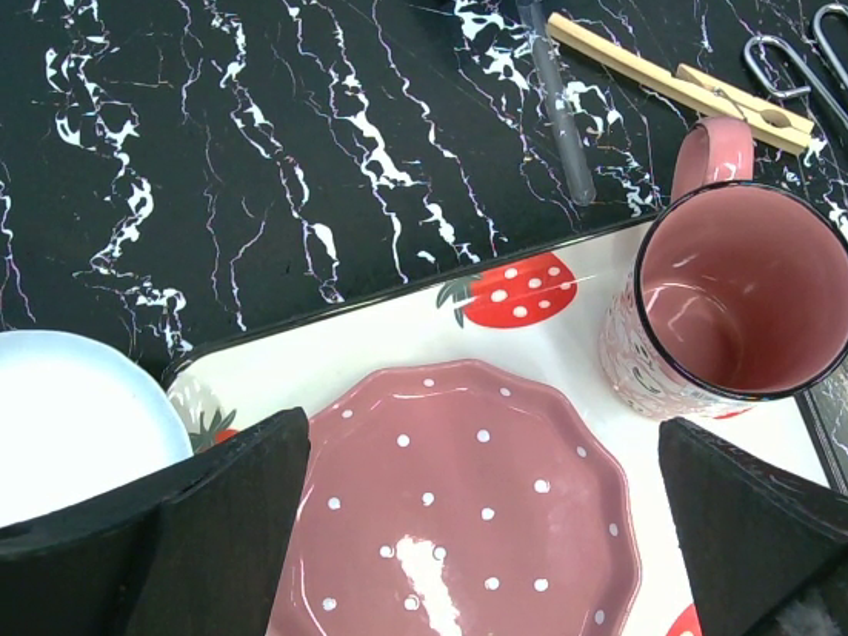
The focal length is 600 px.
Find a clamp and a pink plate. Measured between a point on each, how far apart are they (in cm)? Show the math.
Clamp: pixel (677, 83), depth ~ 36.4 cm
Pink plate: pixel (462, 515), depth ~ 32.0 cm
Offset across the image ~ 28.2 cm
Depth offset = 36.4 - 32.0 = 4.4 cm
Total distance = sqrt(offset across the image**2 + depth offset**2) = sqrt(28.2**2 + 4.4**2) = 28.5 cm
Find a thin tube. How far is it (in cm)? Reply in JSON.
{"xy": [557, 117], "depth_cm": 37.6}
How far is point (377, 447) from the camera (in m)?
0.33
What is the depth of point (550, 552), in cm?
31.4
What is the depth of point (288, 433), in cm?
13.2
